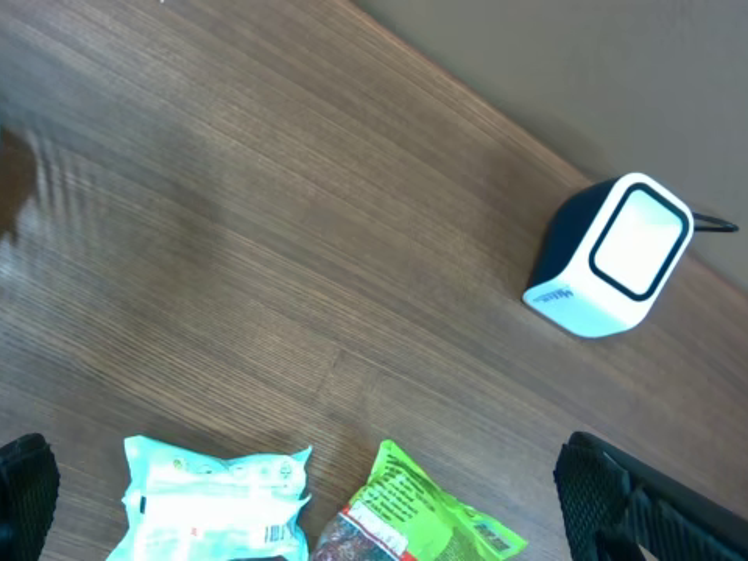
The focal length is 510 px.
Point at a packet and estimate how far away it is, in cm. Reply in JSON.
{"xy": [212, 507], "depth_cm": 31.2}
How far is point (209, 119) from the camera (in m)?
0.391
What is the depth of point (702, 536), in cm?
6.2
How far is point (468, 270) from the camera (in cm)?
44.3
